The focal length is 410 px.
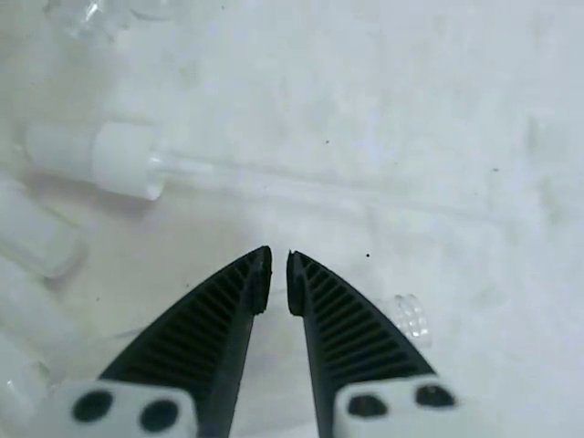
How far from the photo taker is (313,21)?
15.3 centimetres

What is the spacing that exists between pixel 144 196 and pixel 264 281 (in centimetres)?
5.8

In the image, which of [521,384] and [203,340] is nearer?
[203,340]

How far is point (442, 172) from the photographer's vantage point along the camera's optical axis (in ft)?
0.519

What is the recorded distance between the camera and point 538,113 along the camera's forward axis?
159 mm

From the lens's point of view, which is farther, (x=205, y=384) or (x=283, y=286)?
(x=283, y=286)

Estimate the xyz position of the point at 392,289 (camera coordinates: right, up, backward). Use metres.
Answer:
(0.036, -0.027, -0.159)

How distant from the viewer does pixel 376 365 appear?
0.290ft

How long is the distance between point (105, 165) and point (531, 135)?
159 millimetres

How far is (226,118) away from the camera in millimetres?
153

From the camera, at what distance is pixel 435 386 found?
0.263 feet

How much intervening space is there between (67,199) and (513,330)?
0.177 meters

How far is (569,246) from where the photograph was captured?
0.533 feet

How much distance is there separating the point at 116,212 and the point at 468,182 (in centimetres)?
13.4

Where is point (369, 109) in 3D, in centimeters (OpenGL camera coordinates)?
(2.6, 4.1, -15.6)

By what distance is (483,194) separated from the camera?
0.523 feet

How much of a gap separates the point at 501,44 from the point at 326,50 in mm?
67

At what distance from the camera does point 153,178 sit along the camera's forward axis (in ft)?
0.487

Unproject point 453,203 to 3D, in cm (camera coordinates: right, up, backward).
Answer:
(5.9, 0.6, -15.9)

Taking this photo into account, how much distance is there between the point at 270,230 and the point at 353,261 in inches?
1.34
